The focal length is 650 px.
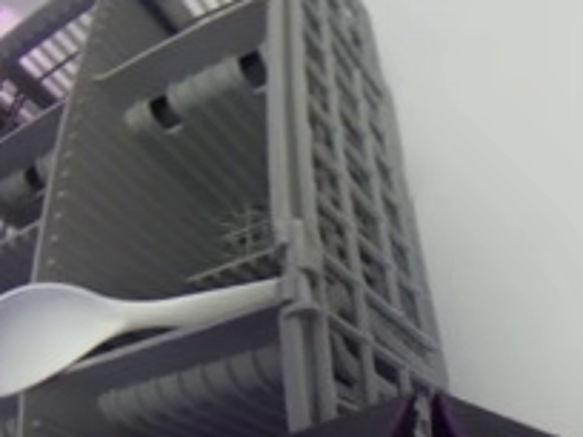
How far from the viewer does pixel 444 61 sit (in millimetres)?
287

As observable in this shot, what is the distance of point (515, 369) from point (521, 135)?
9.7cm

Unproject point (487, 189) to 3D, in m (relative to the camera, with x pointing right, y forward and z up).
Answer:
(0.075, 0.243, 0.011)

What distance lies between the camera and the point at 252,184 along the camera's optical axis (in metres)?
0.256

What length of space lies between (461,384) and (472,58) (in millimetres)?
148

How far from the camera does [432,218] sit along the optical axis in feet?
0.818

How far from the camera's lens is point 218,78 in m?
0.222

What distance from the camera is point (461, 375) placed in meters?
0.213

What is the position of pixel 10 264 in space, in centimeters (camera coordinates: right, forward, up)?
(-10.1, 21.7, -1.5)

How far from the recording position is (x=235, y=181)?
25.4 centimetres

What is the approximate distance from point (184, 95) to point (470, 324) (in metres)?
0.129

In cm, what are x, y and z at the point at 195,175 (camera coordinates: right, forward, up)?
(-3.7, 24.9, 1.6)

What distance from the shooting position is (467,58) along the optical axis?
0.281 meters

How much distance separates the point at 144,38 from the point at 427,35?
134mm

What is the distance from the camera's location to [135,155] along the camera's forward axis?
233 mm

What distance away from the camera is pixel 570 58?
0.253m
